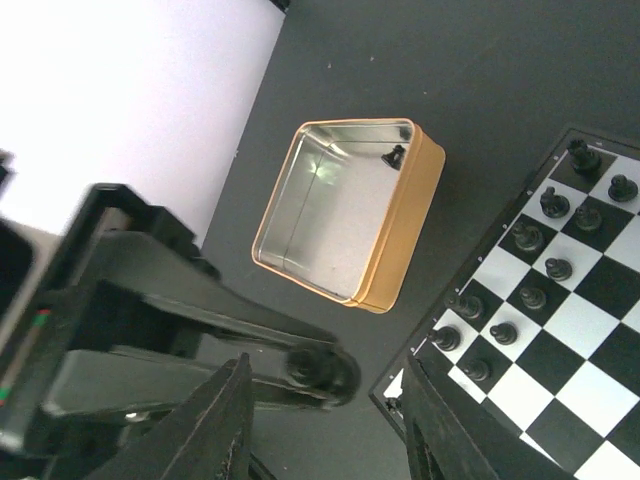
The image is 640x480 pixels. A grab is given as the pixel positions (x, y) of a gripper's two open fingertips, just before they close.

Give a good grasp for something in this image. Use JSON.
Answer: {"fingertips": [[519, 269], [604, 272]]}

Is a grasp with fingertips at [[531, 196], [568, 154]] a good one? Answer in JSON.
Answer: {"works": false, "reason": "misses"}

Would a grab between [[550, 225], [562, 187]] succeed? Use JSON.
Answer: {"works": true}

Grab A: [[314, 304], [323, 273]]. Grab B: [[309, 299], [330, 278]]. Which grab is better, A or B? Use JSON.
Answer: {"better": "A", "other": "off_balance"}

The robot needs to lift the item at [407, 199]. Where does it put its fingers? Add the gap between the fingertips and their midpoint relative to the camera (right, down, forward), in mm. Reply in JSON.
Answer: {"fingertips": [[364, 151], [384, 116]], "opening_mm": 42, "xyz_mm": [64, -117, 425]}

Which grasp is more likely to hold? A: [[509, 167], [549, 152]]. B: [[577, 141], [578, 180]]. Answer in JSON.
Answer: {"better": "B", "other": "misses"}

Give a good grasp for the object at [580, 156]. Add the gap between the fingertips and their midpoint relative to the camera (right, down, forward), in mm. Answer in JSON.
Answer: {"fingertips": [[559, 166], [607, 150]], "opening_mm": 30, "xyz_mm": [190, -59, 276]}

